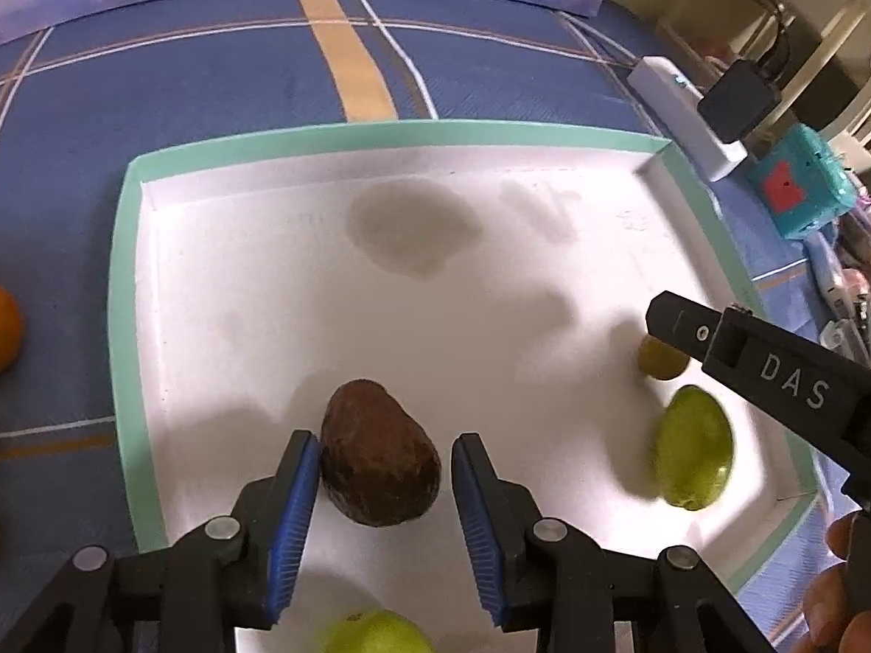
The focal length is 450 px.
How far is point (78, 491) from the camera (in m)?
0.125
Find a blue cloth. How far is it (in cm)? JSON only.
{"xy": [149, 73], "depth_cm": 20.2}
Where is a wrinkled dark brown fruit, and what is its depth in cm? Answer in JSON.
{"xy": [379, 462], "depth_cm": 11.5}
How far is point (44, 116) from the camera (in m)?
0.180
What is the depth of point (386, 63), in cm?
23.0
